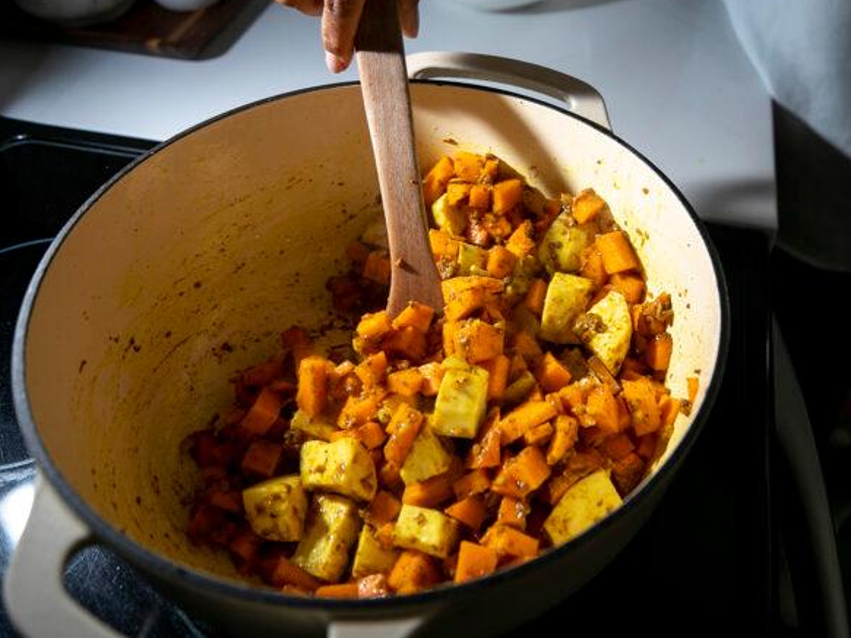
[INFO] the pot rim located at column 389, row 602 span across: 27.9cm
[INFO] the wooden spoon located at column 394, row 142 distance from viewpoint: 59.1cm
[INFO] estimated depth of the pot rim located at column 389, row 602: 39.7cm
